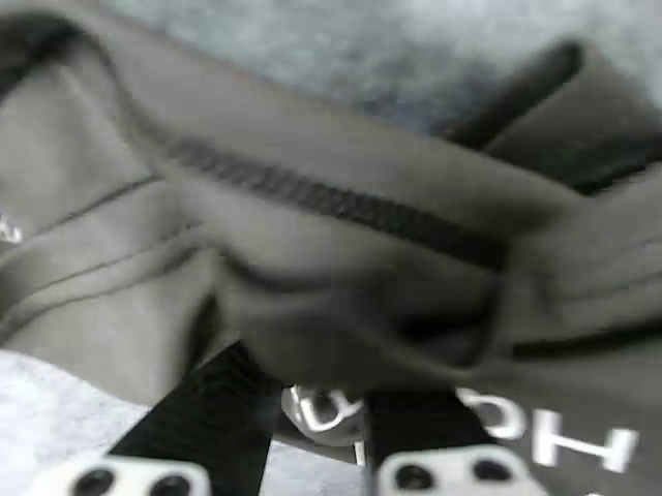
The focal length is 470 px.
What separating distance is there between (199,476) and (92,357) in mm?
73

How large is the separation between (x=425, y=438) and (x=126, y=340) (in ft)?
0.272

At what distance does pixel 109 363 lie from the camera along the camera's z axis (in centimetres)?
13.0

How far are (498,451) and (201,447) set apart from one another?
0.162ft

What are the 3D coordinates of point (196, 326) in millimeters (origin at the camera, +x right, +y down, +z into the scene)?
(-32, 22, 122)

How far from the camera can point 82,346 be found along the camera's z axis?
0.129 metres

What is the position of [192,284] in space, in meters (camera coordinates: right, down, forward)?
(-0.032, 0.010, 0.118)

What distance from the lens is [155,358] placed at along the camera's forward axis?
0.413ft

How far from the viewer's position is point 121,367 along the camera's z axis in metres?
0.129

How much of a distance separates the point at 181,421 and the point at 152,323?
42 millimetres

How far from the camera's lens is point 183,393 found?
3.67 inches

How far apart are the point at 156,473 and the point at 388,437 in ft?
0.127

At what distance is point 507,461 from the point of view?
74 millimetres

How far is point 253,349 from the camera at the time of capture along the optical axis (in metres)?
0.112

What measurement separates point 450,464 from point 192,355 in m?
0.076

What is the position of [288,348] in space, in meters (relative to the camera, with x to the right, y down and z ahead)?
(-0.008, 0.025, 0.111)

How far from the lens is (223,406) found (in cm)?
9.2

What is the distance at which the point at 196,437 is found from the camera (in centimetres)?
8.4
